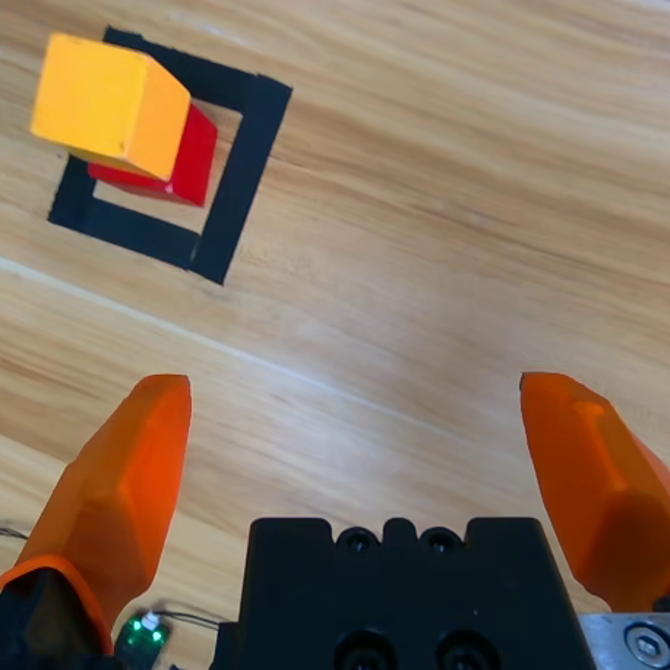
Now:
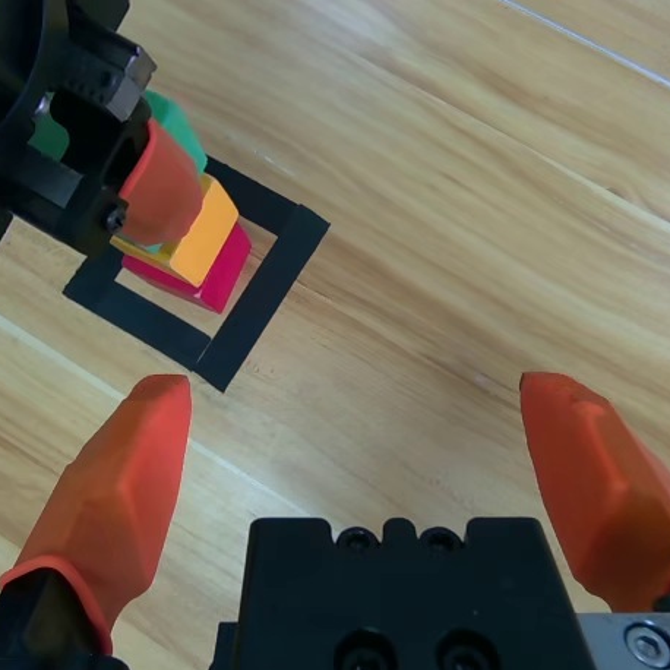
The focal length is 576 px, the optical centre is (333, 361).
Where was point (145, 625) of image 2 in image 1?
[200, 512]
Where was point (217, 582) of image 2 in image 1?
[256, 464]
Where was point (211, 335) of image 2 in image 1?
[199, 231]
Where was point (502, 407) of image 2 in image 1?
[501, 242]
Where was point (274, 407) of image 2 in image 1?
[274, 289]
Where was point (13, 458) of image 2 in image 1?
[45, 387]
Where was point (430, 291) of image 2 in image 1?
[409, 137]
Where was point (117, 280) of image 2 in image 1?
[95, 195]
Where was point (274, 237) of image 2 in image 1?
[238, 116]
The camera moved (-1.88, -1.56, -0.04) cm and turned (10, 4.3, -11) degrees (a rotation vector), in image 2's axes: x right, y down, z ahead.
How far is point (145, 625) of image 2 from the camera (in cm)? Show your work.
Match in image 1: (200, 512)
Lens distortion: small
Corrected for the turn = (200, 512) rotated by (-10, -4.3, 11) degrees = (105, 594)
Shift in x = 105 - 145 = -40 px
Pixels from centre = 105 - 333 = -228 px
Depth = (focal length * move right - pixels from centre * move ahead) / shift = (576 * (-1.88) - (-228) * (-0.04)) / (-40) = (-1082.88 - 9.12) / (-40) = -1092 / (-40) = 27.3 cm
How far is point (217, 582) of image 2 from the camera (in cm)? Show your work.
Match in image 1: (256, 464)
Lens distortion: small
Corrected for the turn = (256, 464) rotated by (-10, -4.3, 11) degrees = (177, 552)
Shift in x = 177 - 217 = -40 px
Pixels from centre = 177 - 333 = -156 px
Depth = (focal length * move right - pixels from centre * move ahead) / shift = (576 * (-1.88) - (-156) * (-0.04)) / (-40) = (-1082.88 - 6.24) / (-40) = -1089.12 / (-40) = 27.2 cm
